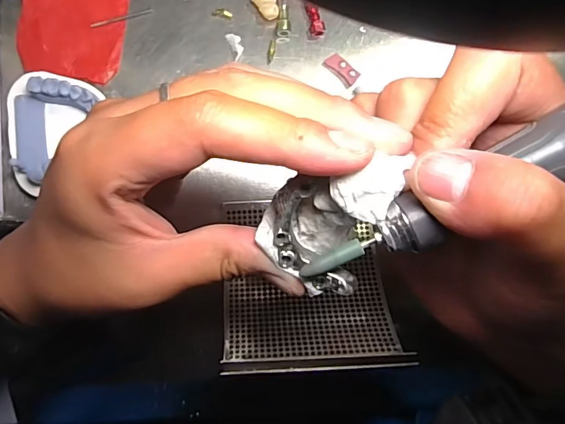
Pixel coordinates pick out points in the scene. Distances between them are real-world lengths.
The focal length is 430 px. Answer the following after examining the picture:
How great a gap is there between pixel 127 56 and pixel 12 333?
7.61 inches

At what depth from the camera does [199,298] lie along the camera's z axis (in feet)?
0.94

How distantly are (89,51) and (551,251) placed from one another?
29.4cm

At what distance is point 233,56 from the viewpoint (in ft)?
0.97

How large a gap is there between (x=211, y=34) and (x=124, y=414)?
0.889 feet

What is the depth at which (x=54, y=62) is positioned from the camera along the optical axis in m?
0.28

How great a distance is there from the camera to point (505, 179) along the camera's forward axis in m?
0.12

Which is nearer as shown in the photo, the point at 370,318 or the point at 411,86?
the point at 411,86

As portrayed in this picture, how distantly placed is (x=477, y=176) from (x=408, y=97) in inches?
1.63

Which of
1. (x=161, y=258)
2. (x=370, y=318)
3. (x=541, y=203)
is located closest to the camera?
(x=541, y=203)

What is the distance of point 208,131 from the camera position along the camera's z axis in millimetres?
125

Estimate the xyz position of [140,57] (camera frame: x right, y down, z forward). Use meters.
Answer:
(-0.098, -0.106, 0.293)

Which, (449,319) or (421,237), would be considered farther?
(449,319)

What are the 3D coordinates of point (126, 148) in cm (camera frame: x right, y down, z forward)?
(-4.8, -2.0, 13.1)

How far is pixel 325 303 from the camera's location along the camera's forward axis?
273 mm

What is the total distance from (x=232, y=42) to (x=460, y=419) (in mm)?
261

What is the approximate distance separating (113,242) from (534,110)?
148 millimetres

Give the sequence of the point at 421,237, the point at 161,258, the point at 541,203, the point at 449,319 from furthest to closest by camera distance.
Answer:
1. the point at 449,319
2. the point at 161,258
3. the point at 421,237
4. the point at 541,203

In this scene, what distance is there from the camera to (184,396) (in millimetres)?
292

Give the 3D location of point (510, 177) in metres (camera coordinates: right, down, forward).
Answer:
(0.059, -0.009, 0.118)

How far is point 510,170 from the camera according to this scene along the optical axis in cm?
11.9

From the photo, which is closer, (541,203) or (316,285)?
(541,203)

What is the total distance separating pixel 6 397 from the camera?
0.917 ft
